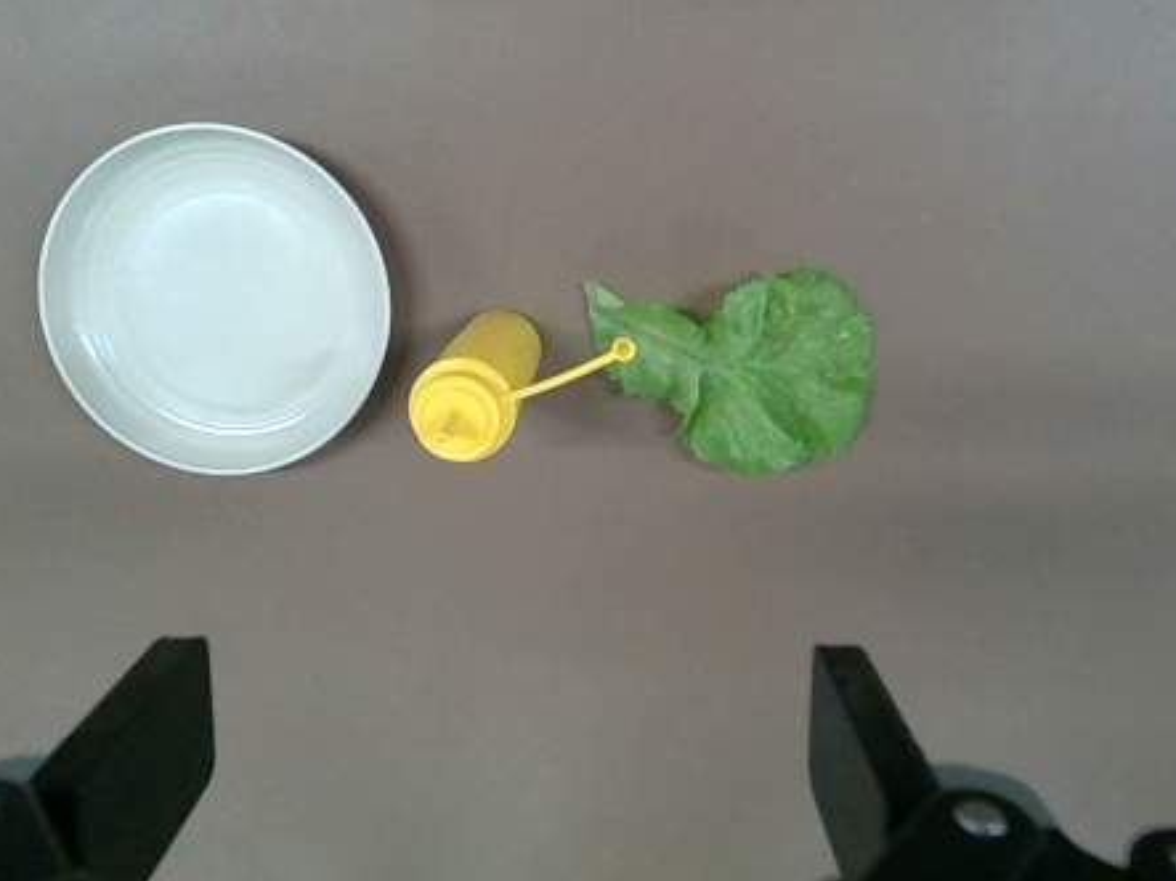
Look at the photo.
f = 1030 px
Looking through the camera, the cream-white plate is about 58.4 cm away.
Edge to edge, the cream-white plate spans 19.5 cm.
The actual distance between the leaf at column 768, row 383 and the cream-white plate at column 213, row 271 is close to 32.0 cm.
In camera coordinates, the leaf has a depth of 57.2 cm.
